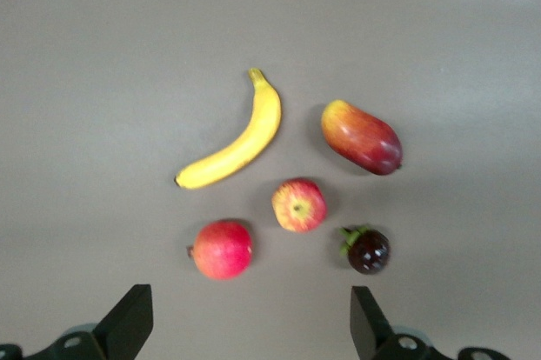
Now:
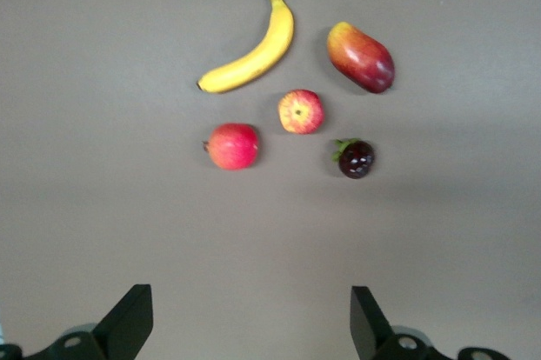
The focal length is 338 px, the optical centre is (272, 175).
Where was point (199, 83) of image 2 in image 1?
[177, 179]
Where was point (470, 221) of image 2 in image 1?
[506, 305]
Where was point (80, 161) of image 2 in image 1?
[39, 278]
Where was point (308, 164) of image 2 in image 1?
[312, 258]
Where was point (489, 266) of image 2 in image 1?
[536, 356]
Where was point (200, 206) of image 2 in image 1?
[188, 318]
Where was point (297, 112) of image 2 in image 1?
[296, 208]
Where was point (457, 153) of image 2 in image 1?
[481, 230]
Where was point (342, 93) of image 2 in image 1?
[343, 175]
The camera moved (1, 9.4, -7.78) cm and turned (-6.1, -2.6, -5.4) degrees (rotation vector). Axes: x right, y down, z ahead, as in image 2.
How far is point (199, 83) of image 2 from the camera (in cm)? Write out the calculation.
Match in image 1: (177, 179)
Lens distortion: small
Corrected for the turn = (177, 179) rotated by (6.1, 2.6, 5.4) degrees = (195, 135)
Shift in y = 135 - 83 = 52 px
Pixels from centre = 135 - 175 = -40 px
Depth = (focal length * move down - pixels from centre * move ahead) / shift = (338 * 9.4 - (-40) * (-7.78)) / 52 = (3177.2 - 311.2) / 52 = 2866 / 52 = 55.1 cm
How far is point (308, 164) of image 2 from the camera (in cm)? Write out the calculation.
Match in image 1: (312, 258)
Lens distortion: small
Corrected for the turn = (312, 258) rotated by (6.1, 2.6, 5.4) degrees = (320, 225)
Shift in y = 225 - 164 = 61 px
Pixels from centre = 225 - 175 = 50 px
Depth = (focal length * move down - pixels from centre * move ahead) / shift = (338 * 9.4 - 50 * (-7.78)) / 61 = (3177.2 - (-389)) / 61 = 3566.2 / 61 = 58.5 cm
